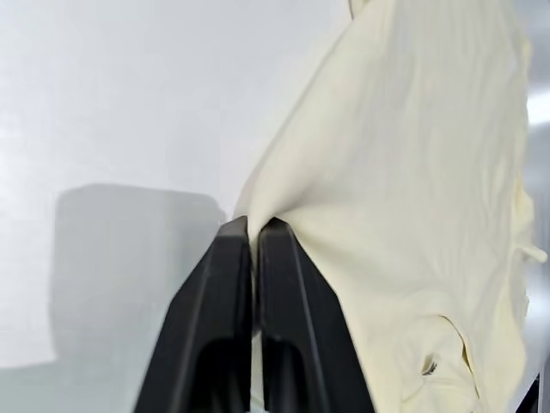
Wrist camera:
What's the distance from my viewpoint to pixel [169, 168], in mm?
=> about 94 millimetres
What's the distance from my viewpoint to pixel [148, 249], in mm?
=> about 90 millimetres
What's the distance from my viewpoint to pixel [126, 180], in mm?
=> about 87 millimetres
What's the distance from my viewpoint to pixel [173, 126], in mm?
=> about 95 millimetres
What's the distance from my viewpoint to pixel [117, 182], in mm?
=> about 86 millimetres
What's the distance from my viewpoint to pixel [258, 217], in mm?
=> about 99 millimetres
